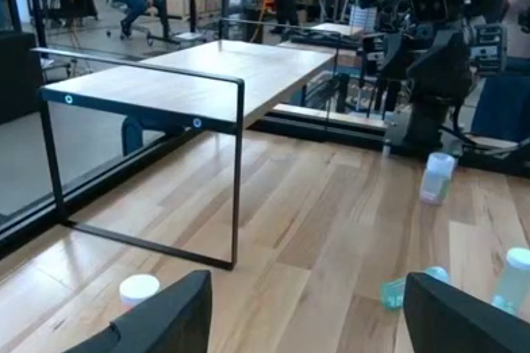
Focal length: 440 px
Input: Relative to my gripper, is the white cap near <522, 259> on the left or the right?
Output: Right.
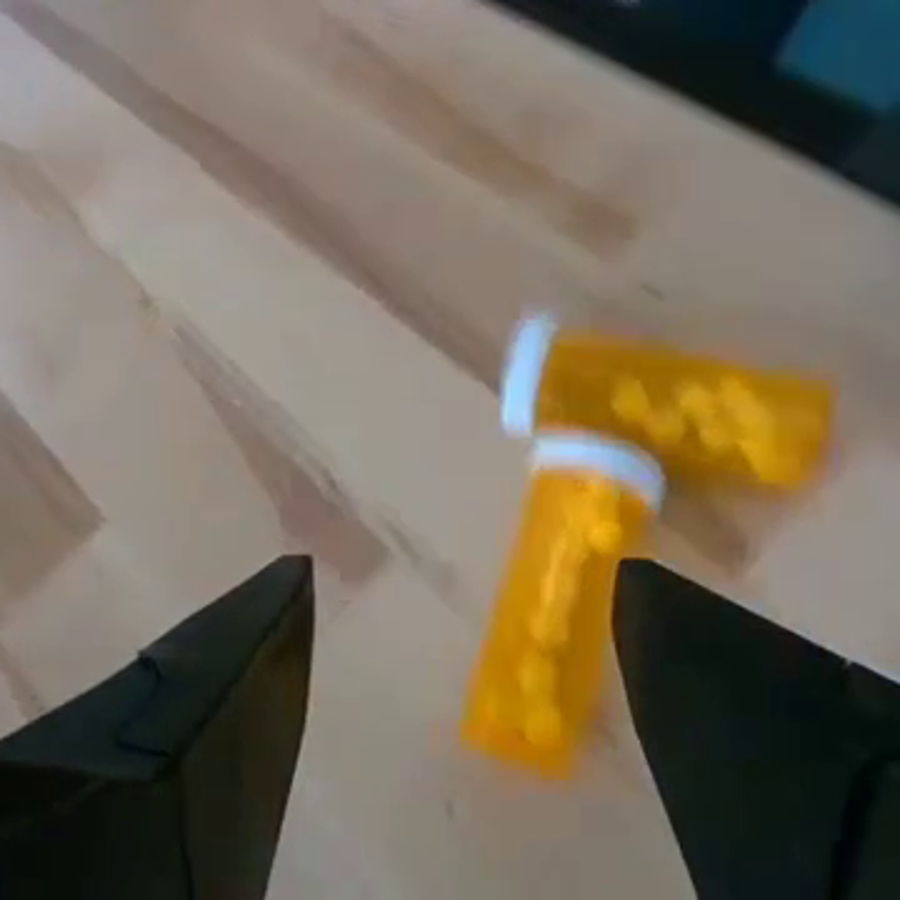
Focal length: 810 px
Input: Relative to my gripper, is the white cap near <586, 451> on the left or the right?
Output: Right.
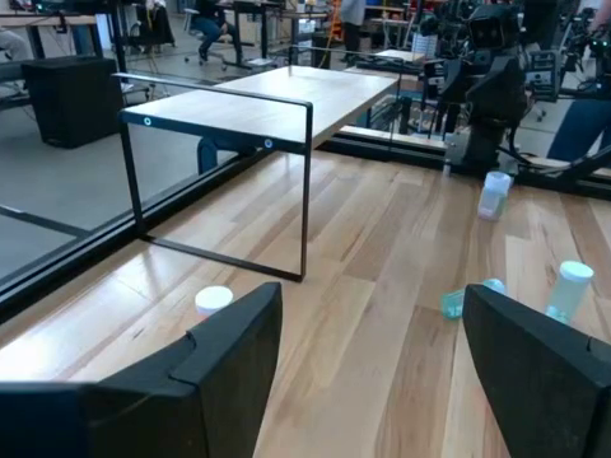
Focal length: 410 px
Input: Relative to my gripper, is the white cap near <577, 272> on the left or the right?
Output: Right.
